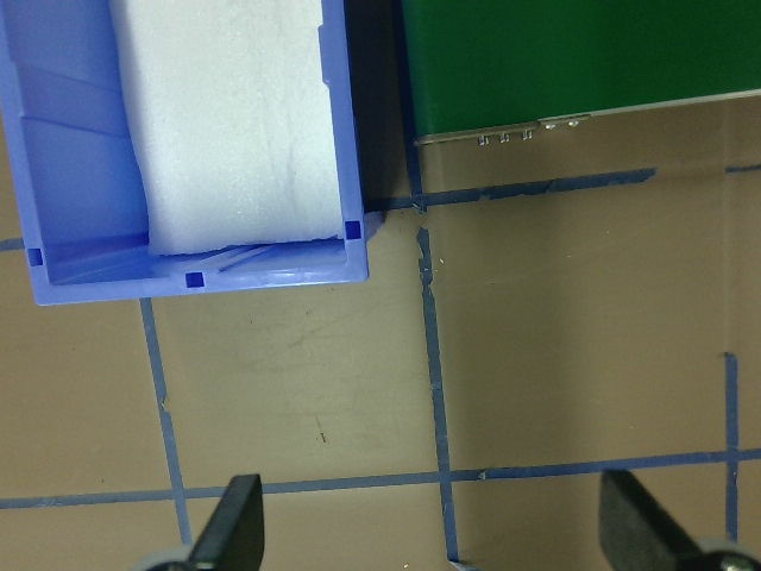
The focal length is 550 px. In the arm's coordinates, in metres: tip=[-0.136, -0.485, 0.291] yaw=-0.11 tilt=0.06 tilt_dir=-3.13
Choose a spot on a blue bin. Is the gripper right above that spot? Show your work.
Blue bin: at (80, 195)
Spot straight below the gripper: (422, 313)
Offset right in the picture ≈ -0.222 m
Offset up in the picture ≈ 0.097 m
Picture right, in the arm's axes = (cos(yaw), sin(yaw)) = (cos(-0.11), sin(-0.11)) = (0.994, -0.110)
Picture up, in the arm's axes = (-sin(yaw), cos(yaw)) = (0.110, 0.994)
Move = offset right × picture right + offset up × picture up = -0.222 × (0.994, -0.110) + 0.097 × (0.110, 0.994) = (-0.210, 0.121) m
Goal = tip + move = (-0.136, -0.485) + (-0.210, 0.121) = (-0.346, -0.364) m
Distance to move = √((-0.210)² + 0.121²) = 0.242 m
Lined up (within 0.02 m)? 0.242 ≥ 0.02, so no
